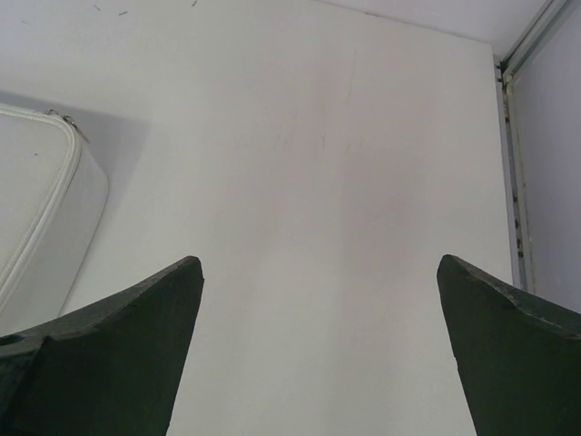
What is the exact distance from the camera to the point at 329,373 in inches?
14.75

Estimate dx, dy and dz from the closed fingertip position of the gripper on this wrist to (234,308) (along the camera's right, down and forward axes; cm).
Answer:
(-6.6, 7.2, 24.5)

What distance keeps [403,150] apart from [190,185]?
0.879 ft

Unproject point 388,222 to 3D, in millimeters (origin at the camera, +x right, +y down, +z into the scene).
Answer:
(115, 6, 449)

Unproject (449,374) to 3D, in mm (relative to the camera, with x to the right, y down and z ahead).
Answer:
(162, 159, 382)

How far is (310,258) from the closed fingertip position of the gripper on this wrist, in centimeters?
27.5

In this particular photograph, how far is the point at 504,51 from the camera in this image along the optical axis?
614 mm

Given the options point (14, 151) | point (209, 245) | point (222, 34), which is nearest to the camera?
point (14, 151)

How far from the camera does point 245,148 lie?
18.69 inches

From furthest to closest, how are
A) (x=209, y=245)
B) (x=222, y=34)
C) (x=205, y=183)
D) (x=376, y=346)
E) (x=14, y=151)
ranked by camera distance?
(x=222, y=34) → (x=205, y=183) → (x=209, y=245) → (x=376, y=346) → (x=14, y=151)

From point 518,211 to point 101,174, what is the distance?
20.18 inches

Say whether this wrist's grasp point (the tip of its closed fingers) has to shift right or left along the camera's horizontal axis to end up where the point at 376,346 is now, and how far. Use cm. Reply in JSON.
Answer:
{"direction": "right", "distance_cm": 7.6}

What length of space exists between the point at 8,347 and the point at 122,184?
39.9cm

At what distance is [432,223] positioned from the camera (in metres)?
0.454

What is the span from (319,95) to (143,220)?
27.1 centimetres

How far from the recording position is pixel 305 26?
1.889 ft

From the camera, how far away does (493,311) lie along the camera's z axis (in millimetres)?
98

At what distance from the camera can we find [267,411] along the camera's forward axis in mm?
356

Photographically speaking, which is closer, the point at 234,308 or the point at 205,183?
the point at 234,308

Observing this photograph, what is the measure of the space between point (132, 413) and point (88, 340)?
2.9 cm

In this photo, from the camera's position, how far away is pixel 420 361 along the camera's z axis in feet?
1.266

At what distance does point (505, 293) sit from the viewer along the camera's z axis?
0.316ft

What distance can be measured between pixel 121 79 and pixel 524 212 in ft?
1.824

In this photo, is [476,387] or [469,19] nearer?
[476,387]

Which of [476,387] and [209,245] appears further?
[209,245]

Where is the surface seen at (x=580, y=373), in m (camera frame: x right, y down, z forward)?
(0.051, 0.027, 0.064)

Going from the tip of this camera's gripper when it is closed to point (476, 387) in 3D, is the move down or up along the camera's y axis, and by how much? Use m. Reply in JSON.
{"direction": "down", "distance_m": 0.032}
